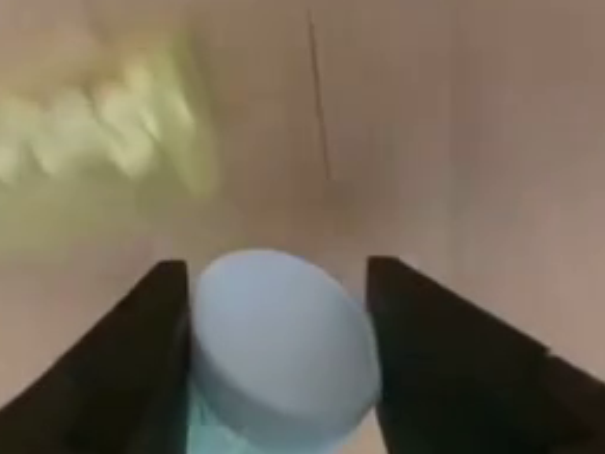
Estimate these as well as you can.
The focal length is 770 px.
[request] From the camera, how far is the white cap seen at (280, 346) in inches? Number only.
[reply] 3.7
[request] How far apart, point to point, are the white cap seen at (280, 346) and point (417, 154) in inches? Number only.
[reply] 1.4
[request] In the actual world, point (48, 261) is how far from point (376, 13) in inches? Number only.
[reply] 2.5
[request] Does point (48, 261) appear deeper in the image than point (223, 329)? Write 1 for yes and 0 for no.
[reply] 1
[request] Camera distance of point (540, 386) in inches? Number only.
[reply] 2.9
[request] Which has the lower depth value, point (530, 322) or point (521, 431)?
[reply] point (521, 431)
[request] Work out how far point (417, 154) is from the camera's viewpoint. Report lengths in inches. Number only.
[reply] 4.5
